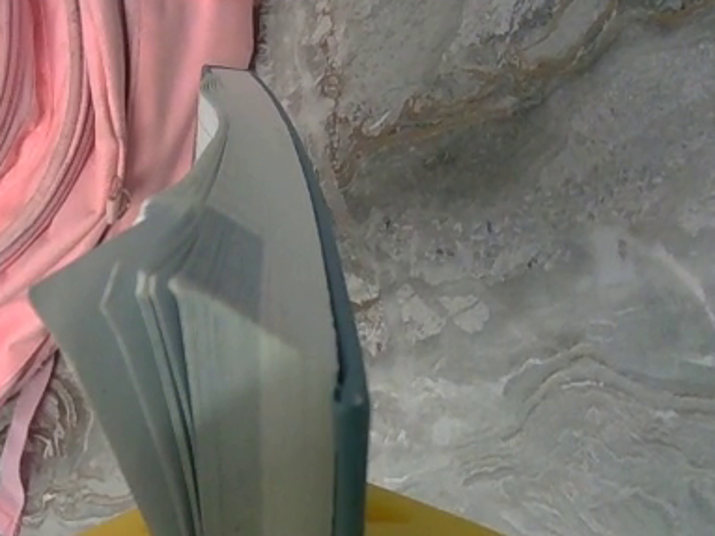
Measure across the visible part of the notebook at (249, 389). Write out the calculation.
True span ≈ 2.2 cm
Opposite edges: (115, 451), (358, 340)
Apparent span = sqrt((358 - 115)^2 + (451 - 340)^2) = 267 px
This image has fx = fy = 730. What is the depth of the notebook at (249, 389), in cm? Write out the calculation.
Depth = focal length * true span / apparent span = 730 * 2.2 / 267 = 6.0 cm
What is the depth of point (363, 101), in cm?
27.0
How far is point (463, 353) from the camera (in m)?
0.232
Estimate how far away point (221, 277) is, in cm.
6.1
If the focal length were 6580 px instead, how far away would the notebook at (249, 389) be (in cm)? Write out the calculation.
Depth = focal length * true span / apparent span = 6580 * 2.2 / 267 = 54.2 cm
